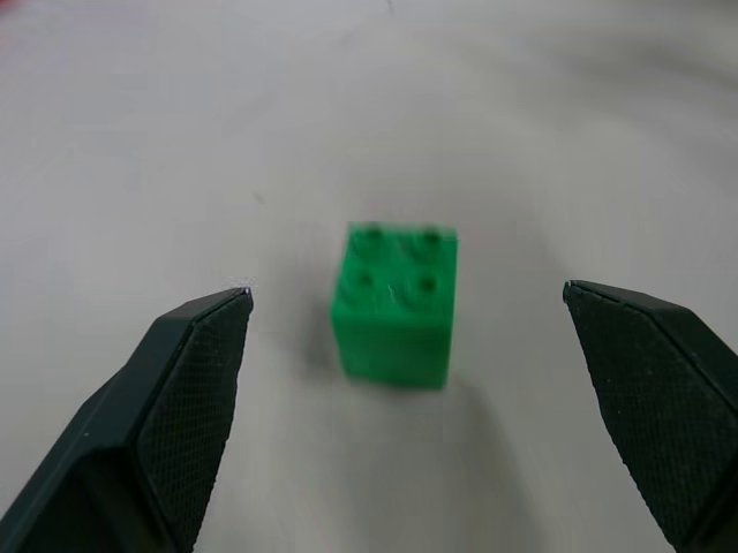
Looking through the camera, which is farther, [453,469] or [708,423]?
[453,469]

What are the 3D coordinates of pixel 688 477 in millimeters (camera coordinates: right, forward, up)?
(46, 64, -29)

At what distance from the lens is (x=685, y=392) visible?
6.5 cm

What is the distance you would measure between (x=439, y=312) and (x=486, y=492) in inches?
1.87

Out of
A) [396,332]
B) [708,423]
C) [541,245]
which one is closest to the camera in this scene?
[708,423]

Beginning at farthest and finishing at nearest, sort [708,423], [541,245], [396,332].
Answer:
[541,245] > [396,332] > [708,423]

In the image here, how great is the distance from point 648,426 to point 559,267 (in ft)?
0.274

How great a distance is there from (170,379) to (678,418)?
0.074 meters

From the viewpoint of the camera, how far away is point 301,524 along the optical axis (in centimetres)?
11.0

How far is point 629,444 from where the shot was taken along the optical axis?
7.9 centimetres

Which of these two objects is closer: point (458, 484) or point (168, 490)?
point (168, 490)

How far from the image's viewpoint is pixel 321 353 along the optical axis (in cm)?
14.2

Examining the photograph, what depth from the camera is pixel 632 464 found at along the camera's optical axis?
3.05 inches

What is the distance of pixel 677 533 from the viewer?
6.6 cm

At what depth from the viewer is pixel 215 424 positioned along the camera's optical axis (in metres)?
0.078

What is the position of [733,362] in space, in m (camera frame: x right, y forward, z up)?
(0.052, 0.064, -0.012)

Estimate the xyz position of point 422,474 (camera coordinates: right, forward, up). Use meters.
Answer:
(0.014, 0.119, -0.052)

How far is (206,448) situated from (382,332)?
0.053 m

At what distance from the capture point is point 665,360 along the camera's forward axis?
0.069 meters

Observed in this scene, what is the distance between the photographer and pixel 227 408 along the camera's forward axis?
0.084 m

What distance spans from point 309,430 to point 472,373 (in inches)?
1.97

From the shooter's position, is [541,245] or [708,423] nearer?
[708,423]
